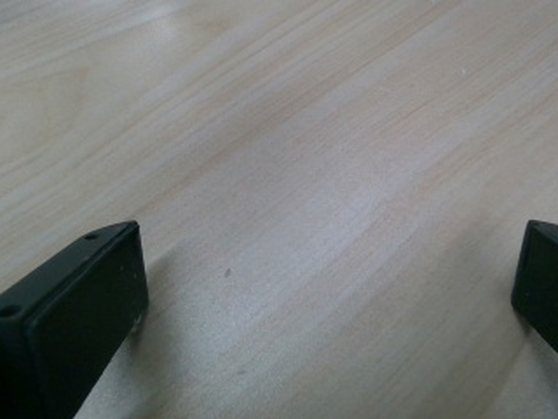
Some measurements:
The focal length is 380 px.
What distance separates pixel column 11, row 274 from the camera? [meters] About 0.099 meters
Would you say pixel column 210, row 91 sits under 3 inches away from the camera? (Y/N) N
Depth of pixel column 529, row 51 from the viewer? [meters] About 0.134 meters
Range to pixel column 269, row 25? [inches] About 5.6 inches
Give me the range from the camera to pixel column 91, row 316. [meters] About 0.066 meters
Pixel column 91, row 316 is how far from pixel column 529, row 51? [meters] About 0.161 meters
